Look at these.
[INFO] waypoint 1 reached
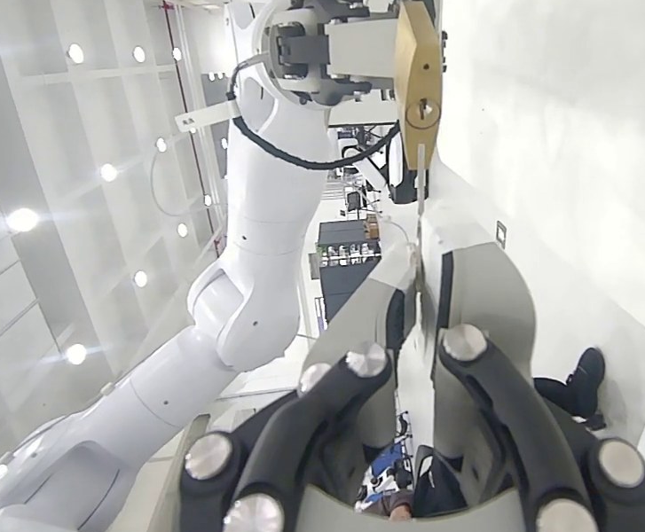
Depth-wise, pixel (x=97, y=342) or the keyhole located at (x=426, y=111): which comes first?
keyhole located at (x=426, y=111)
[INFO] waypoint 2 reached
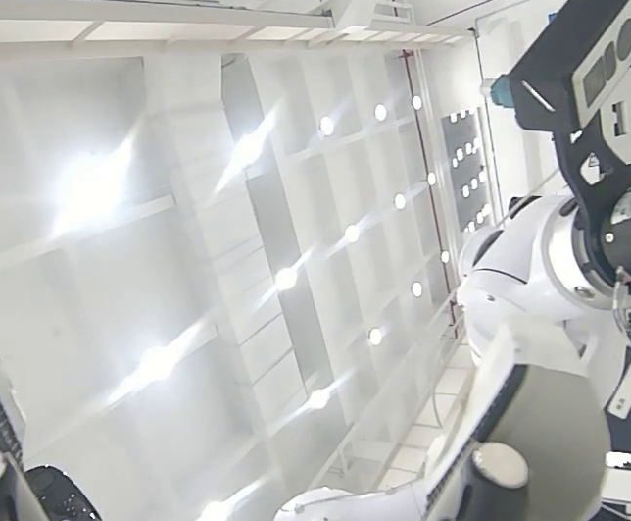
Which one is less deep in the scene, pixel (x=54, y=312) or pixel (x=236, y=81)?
pixel (x=54, y=312)
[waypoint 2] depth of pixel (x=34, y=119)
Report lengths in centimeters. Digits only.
261
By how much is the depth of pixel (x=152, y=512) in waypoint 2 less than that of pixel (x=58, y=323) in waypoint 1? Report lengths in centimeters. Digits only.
116
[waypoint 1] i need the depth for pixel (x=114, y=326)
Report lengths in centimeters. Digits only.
504
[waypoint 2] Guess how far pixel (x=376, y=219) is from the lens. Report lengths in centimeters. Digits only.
606
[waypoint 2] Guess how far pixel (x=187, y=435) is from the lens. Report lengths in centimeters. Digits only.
356
